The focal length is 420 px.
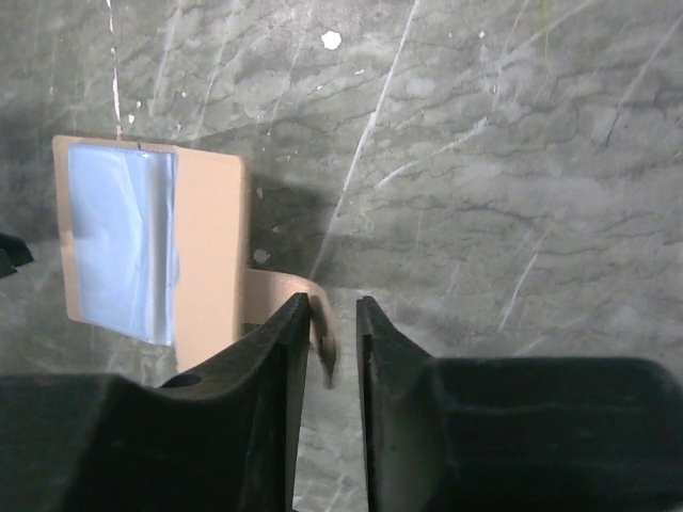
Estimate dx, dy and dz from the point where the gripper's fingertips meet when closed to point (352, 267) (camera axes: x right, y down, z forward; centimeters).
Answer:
(0.4, -1.1, 2.6)

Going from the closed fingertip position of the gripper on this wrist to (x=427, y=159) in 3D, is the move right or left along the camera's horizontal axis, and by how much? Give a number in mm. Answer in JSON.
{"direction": "right", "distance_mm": 32}

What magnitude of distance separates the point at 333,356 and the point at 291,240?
5.5cm

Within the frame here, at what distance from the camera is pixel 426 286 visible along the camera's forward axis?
164 mm

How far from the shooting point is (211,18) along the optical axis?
17.7 centimetres

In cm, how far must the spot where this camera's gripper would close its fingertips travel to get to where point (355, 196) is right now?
4.4

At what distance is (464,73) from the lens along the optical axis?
5.67 inches

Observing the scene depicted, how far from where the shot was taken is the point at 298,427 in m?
0.130

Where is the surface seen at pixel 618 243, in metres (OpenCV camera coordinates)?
(0.088, -0.003, 0.136)

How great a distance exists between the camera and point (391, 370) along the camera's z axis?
79mm

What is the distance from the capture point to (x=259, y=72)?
0.173 meters

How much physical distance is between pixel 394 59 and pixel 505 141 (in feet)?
0.164

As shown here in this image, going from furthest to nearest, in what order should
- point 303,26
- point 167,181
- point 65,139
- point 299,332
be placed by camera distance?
point 65,139, point 167,181, point 303,26, point 299,332

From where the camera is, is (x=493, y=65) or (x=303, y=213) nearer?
(x=493, y=65)

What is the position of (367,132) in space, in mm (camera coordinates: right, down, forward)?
(7, -46, 161)

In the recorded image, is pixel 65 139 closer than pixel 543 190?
No

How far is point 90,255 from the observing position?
218 millimetres

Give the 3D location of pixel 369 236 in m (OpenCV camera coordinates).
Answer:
(0.008, -0.007, 0.169)

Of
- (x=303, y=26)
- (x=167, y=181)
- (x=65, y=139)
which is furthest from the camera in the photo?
(x=65, y=139)

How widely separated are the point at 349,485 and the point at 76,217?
0.194 m

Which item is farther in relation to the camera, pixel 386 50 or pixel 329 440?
pixel 329 440

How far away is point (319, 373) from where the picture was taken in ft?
0.630

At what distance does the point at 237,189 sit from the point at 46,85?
0.530ft

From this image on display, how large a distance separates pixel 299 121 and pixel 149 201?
0.080 meters

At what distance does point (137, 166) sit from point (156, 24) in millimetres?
65

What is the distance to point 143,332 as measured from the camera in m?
0.212

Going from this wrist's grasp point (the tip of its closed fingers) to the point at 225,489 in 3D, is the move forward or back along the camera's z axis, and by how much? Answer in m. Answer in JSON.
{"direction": "back", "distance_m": 0.087}
